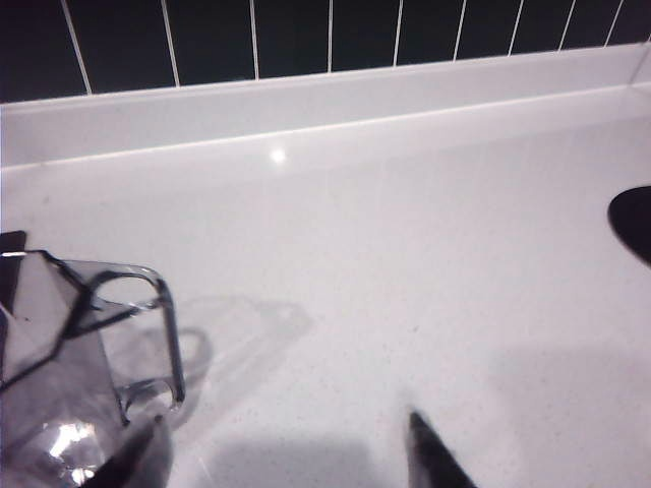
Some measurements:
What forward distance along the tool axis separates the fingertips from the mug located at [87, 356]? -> 0.077 m from the fingertips.
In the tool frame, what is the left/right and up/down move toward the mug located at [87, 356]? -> It's 0.095 m to the left and 0.061 m down in the gripper's frame.
